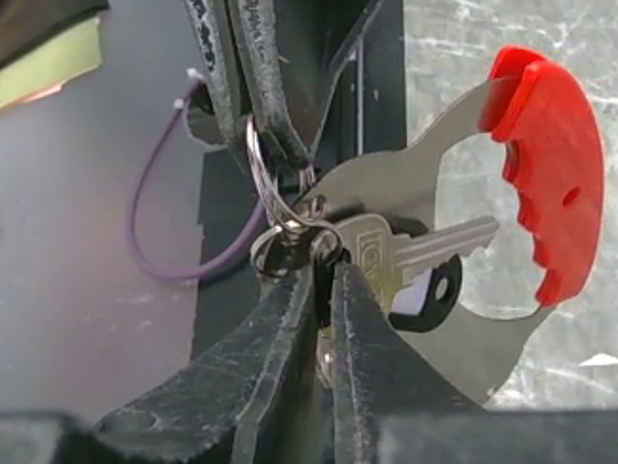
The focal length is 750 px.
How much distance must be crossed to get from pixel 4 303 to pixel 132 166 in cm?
14.8

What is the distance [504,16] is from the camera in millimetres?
573

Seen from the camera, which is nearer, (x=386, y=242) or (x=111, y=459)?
(x=111, y=459)

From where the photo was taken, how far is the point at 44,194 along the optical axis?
0.655 meters

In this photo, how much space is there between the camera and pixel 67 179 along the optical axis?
653mm

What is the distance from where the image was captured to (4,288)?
62.2cm

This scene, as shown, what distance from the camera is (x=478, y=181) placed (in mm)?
518

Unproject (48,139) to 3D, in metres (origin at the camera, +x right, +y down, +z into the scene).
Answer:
(-0.235, -0.084, 0.684)

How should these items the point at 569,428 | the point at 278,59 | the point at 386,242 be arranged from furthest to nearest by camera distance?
the point at 386,242 → the point at 278,59 → the point at 569,428

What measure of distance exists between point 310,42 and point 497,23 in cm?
47.0

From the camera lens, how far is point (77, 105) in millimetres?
691

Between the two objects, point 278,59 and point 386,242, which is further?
point 386,242

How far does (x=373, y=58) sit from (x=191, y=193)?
0.183 metres

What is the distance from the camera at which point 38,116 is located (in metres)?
0.703

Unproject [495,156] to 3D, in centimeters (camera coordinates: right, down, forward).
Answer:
(13.2, -5.3, 52.2)

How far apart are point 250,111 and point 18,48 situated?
0.699 metres

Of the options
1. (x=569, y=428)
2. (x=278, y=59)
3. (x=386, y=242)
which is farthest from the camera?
(x=386, y=242)

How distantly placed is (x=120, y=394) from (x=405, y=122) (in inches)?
19.56

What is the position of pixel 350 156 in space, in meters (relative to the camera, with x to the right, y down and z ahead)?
(0.032, -0.058, 0.566)

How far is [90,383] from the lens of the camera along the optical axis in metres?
0.552

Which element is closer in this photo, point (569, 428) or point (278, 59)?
point (569, 428)

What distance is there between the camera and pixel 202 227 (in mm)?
577

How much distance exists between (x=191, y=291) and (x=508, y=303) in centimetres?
22.9
